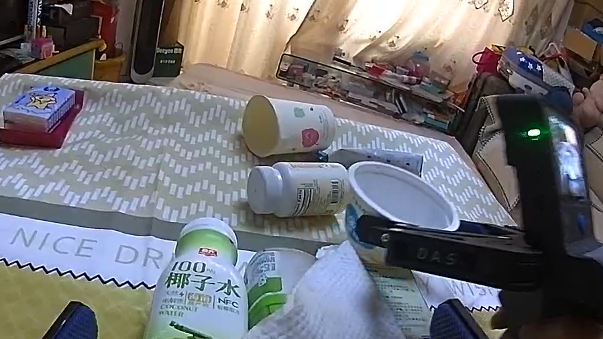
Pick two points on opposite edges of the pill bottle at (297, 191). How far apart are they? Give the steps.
Physical size ≈ 4.5 cm
Edges: (297, 162), (297, 217)
Apparent size = 217 - 162 = 55 px
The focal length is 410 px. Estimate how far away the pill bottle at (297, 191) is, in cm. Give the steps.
Distance from the camera = focal length · physical size / apparent size = 410 · 4.5 / 55 = 33.5 cm
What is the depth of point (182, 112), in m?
0.466
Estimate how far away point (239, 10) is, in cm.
271.6
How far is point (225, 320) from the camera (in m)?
0.184
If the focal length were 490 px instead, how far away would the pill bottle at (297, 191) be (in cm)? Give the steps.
Distance from the camera = focal length · physical size / apparent size = 490 · 4.5 / 55 = 40.1 cm
